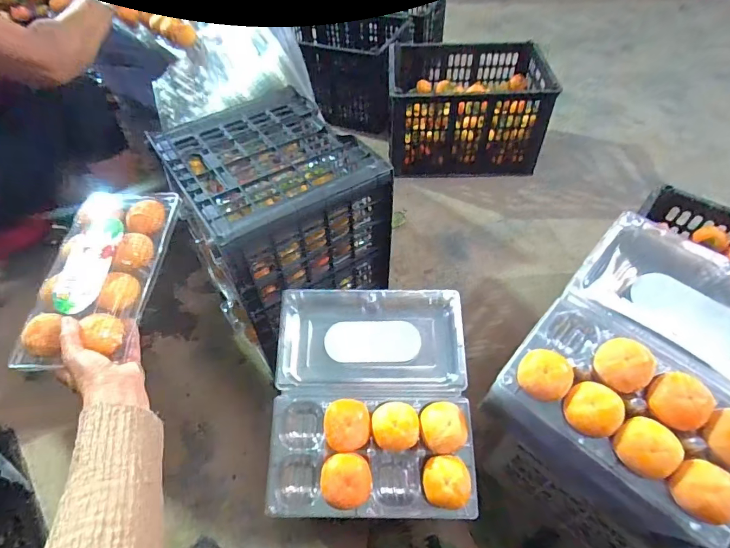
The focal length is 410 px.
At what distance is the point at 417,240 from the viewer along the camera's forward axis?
49.28 inches

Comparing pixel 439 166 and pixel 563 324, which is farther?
pixel 439 166

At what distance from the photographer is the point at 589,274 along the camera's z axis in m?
0.535

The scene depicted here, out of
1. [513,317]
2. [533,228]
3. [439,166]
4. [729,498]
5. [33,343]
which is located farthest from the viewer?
[439,166]

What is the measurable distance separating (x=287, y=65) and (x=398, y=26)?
96.1 cm

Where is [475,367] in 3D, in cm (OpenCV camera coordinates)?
(27.6, 23.3, 100.9)

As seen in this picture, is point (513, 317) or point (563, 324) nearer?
point (563, 324)

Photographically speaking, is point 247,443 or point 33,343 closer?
point 33,343

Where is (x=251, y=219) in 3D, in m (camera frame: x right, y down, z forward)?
(-0.163, -0.078, 0.584)

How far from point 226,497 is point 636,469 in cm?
68.8

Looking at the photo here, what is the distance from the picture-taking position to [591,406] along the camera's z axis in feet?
1.446

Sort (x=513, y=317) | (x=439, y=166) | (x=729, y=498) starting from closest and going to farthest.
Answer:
1. (x=729, y=498)
2. (x=513, y=317)
3. (x=439, y=166)

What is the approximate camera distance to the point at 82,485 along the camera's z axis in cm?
34.2

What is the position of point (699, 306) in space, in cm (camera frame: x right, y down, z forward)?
(42.6, 4.2, 51.8)

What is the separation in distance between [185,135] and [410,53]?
3.181 feet

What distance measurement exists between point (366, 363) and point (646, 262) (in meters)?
0.400

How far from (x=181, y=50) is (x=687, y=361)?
46.04 inches

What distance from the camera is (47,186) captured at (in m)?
1.097

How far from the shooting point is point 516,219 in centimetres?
125.2

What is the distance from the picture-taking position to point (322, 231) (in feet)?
2.168

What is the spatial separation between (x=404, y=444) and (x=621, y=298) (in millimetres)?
343

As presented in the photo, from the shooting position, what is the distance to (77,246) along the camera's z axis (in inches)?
20.96

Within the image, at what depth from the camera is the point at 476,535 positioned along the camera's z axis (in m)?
0.734
